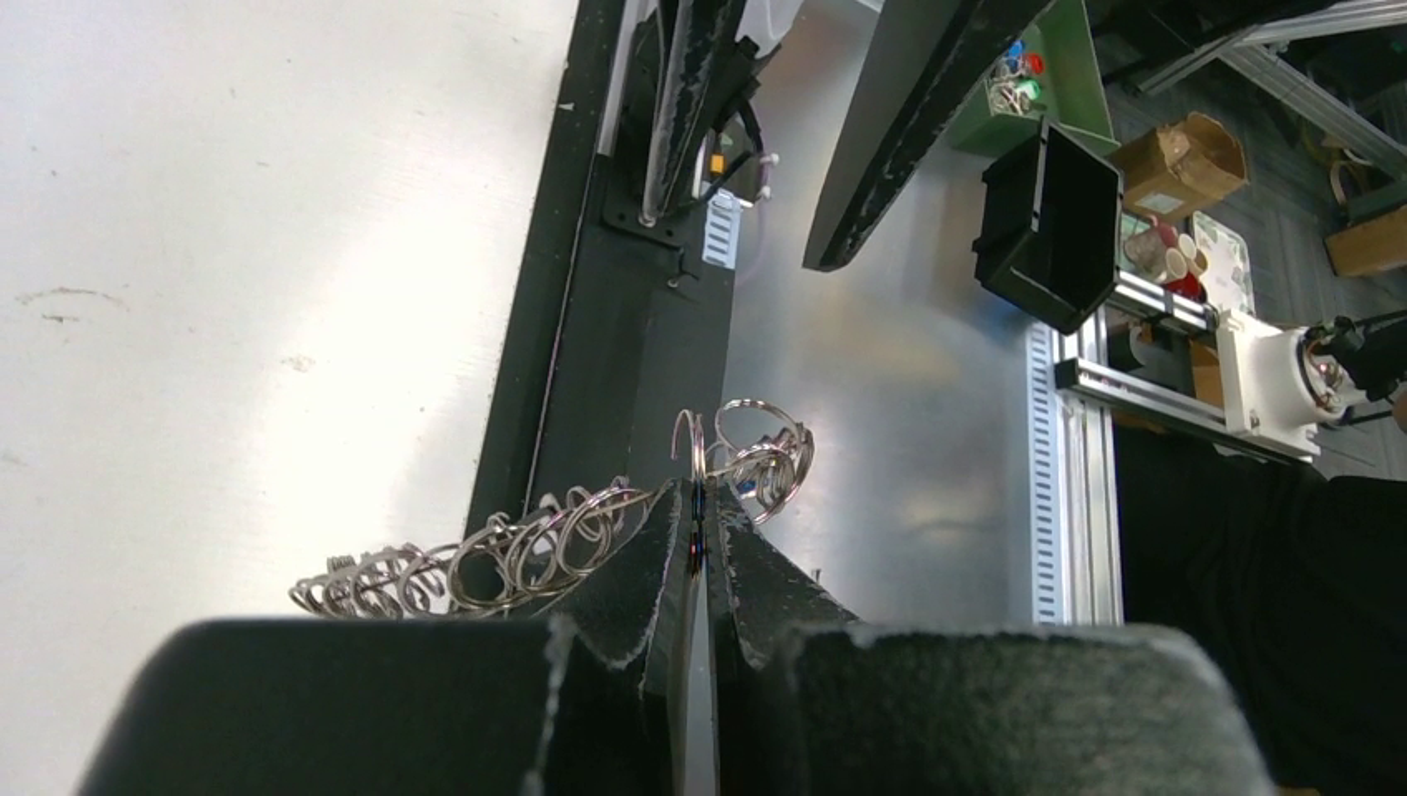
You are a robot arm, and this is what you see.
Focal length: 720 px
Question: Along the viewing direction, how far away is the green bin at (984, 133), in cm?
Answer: About 72.8 centimetres.

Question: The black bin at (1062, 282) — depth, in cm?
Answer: That's 74.0 centimetres.

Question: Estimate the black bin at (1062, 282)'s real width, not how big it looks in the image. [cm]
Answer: Best guess: 16.1 centimetres.

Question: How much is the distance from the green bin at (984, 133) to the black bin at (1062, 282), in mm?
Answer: About 173 millimetres, straight-line.

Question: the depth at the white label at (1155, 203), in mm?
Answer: Roughly 2349 millimetres from the viewpoint.

